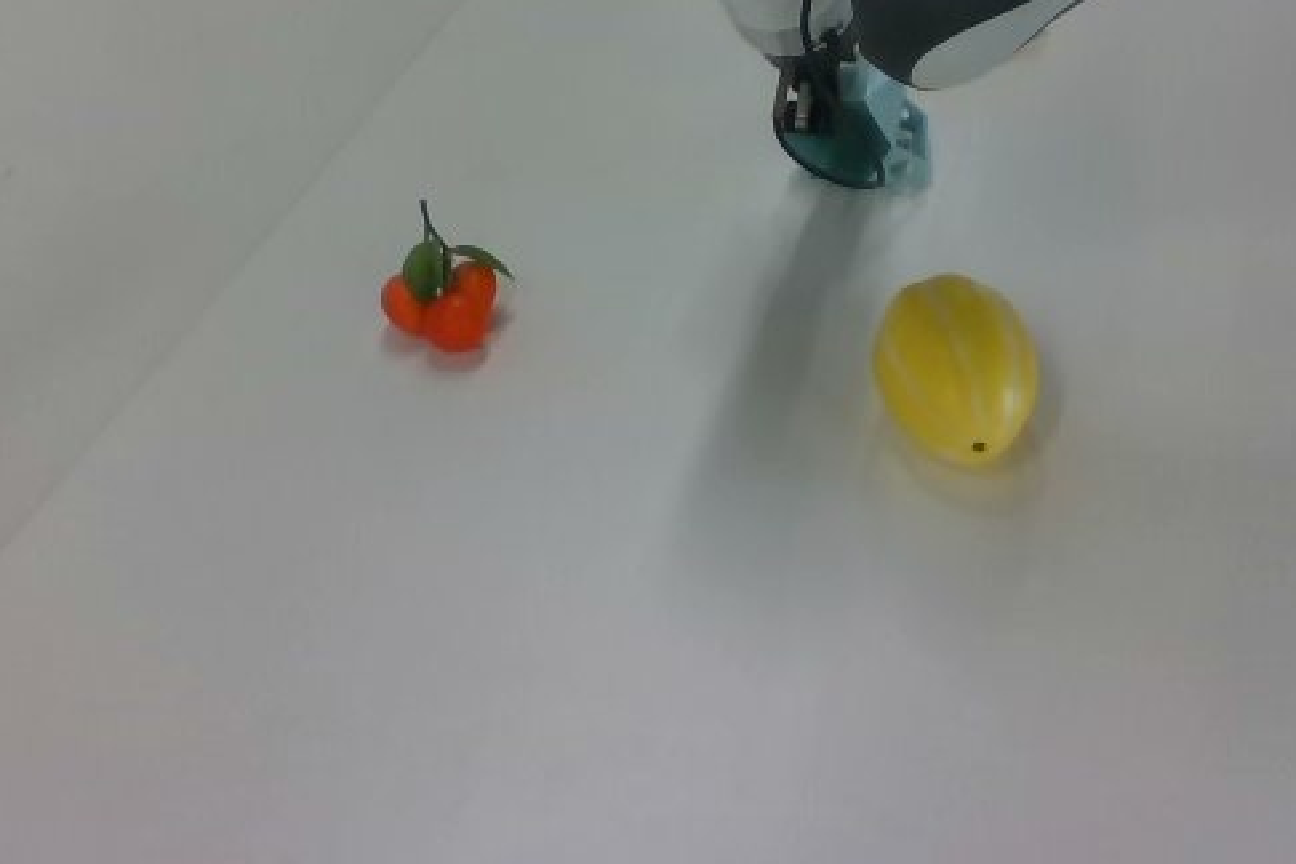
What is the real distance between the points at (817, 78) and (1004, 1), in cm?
25.2
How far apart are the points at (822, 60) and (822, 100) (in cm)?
10.0
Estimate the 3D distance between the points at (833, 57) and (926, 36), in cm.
20.3
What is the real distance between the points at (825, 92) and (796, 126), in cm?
4.8
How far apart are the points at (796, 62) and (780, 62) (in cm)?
1.3
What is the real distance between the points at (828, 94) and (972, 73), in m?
0.256
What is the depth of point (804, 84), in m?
1.131
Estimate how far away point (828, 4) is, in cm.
101.1
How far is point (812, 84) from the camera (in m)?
1.124
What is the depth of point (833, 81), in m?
1.152
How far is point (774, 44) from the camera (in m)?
1.041
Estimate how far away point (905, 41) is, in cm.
90.0
